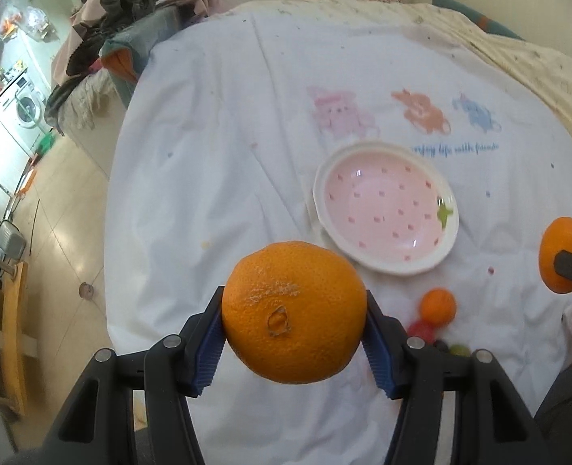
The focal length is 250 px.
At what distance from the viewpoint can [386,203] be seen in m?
0.31

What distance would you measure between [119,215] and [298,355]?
0.33 metres

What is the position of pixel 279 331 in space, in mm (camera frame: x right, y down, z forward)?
(-2, 34, 81)

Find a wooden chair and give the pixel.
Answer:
[14, 334]

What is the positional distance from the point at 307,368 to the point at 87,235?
1.27 m

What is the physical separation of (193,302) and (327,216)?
17.6 cm

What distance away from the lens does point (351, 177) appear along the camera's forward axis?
0.33m

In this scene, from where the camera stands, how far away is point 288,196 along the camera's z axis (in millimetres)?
310

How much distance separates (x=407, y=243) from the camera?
0.29 metres

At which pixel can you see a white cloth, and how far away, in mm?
[219, 181], 313 mm

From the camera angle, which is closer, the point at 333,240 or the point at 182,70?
the point at 333,240

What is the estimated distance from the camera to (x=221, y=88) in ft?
1.36

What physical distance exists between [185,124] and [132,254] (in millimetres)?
232

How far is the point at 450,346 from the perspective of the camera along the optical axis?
0.694 ft

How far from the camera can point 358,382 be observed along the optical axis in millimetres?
203

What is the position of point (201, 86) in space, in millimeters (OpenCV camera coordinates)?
(-169, -287, 412)

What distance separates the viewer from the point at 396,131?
365mm

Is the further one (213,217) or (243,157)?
(243,157)

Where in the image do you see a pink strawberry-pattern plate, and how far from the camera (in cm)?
[386, 207], 31.0 cm

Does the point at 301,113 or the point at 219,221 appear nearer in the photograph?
the point at 219,221
